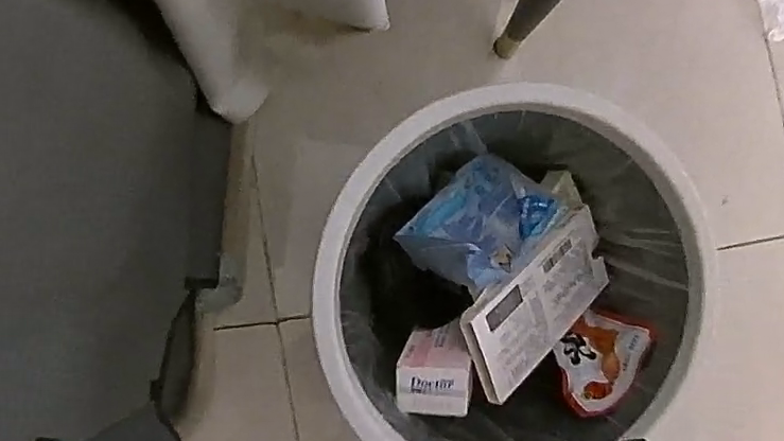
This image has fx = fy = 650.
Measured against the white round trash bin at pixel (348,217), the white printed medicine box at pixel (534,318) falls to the right in the image.
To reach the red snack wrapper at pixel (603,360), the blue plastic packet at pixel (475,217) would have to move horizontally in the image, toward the right.
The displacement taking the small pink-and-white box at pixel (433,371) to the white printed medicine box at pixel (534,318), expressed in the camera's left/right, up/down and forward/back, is 7 centimetres right, 3 centimetres up and 2 centimetres forward.
